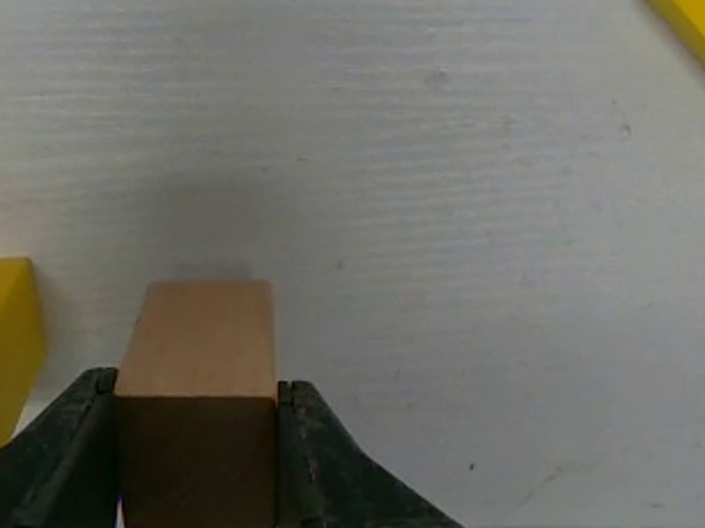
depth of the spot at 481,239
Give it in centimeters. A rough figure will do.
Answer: 20 centimeters
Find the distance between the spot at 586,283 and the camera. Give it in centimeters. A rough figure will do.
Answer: 21 centimeters
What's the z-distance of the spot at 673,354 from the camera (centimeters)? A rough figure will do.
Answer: 22 centimeters
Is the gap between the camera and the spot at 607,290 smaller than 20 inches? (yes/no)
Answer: yes
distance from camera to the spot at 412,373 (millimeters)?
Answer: 210 millimeters
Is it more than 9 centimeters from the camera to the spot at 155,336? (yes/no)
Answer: yes
